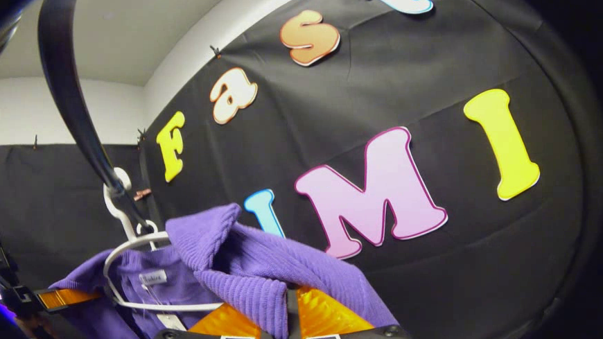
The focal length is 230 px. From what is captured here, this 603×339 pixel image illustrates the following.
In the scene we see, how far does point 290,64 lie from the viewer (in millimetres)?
667

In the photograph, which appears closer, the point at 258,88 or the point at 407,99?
the point at 407,99

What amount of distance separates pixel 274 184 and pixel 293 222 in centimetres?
14.4

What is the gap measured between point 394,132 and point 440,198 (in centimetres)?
20.9

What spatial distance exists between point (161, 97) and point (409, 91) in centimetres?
203.4

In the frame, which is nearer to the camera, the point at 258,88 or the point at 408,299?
the point at 408,299

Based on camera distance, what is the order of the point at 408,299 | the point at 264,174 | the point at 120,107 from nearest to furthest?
the point at 408,299, the point at 264,174, the point at 120,107

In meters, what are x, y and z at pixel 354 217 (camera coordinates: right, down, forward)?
(0.134, 0.134, 0.532)

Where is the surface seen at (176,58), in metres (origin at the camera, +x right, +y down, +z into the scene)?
(-1.161, -1.235, 1.632)

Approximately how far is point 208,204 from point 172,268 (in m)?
0.676

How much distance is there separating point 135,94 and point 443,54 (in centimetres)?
273.1

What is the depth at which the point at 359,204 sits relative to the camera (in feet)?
1.731

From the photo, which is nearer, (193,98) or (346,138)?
(346,138)

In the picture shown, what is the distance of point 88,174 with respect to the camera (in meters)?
0.890

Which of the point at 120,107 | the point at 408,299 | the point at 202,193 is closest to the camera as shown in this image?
the point at 408,299

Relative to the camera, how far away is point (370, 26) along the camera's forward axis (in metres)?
0.536

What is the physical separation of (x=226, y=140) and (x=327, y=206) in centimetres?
46.0

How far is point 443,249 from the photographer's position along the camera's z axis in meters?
0.428

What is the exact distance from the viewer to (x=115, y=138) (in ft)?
4.919

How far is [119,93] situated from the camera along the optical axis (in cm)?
171.0

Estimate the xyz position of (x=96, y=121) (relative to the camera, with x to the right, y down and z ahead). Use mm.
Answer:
(-1997, -573, 1435)

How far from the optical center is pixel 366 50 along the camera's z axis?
1.790ft

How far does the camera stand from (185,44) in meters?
1.593
